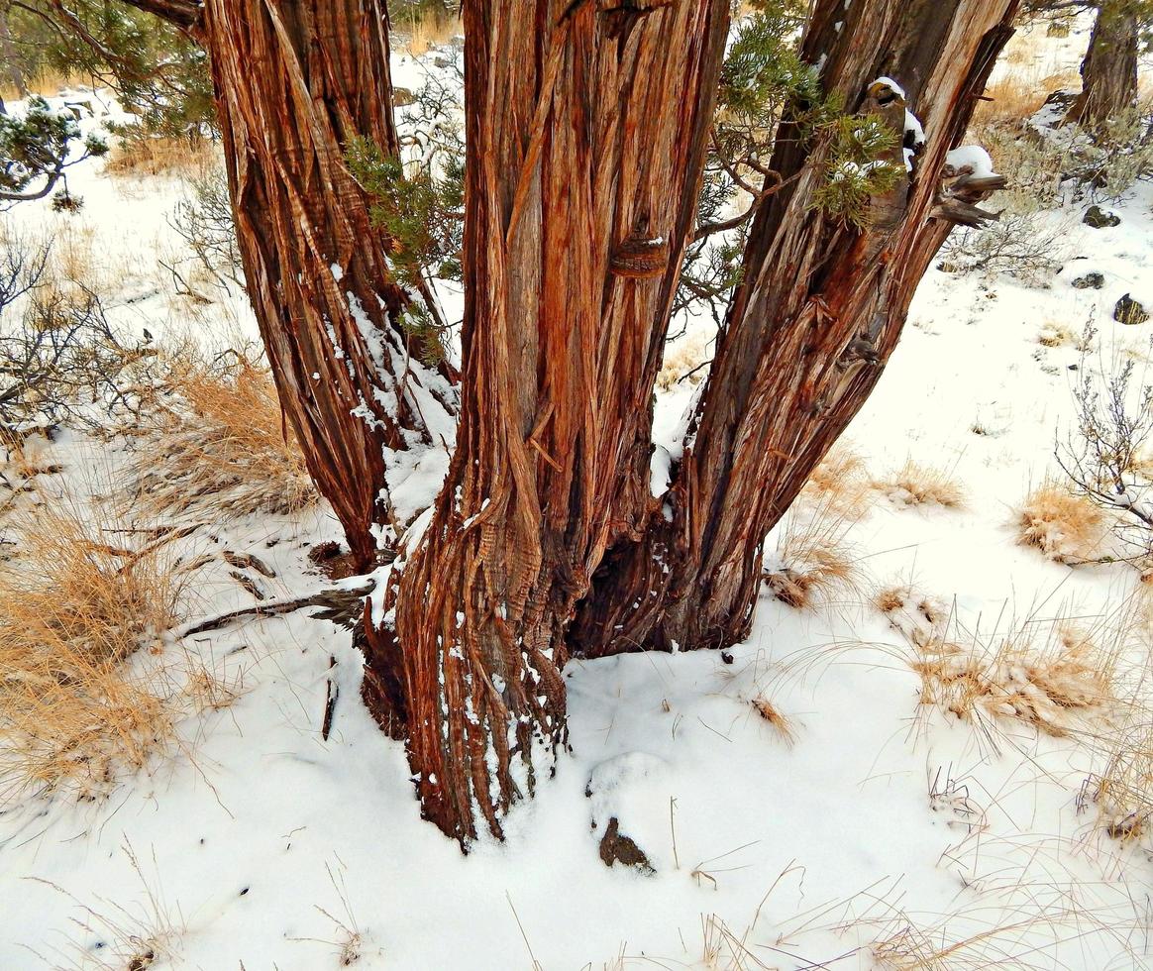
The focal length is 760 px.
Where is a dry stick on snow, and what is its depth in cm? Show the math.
Pixel: (274, 607)
Edges: (173, 633), (373, 590)
Span in the image = √((373 - 173)² + (633 - 590)²) = 205 px
True span ≈ 32.4 cm
Depth = focal length × true span / span in the image = 760 × 32.4 / 205 = 120.1 cm
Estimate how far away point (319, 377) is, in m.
1.141
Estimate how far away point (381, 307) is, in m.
1.156
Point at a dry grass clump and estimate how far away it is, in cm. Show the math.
Pixel: (1005, 668)
Edges: (874, 600), (1116, 696)
Span in the image = √((1116 - 874)² + (696 - 600)²) = 260 px
True span ≈ 45.9 cm
Depth = focal length × true span / span in the image = 760 × 45.9 / 260 = 134.2 cm
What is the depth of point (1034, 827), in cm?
112.6
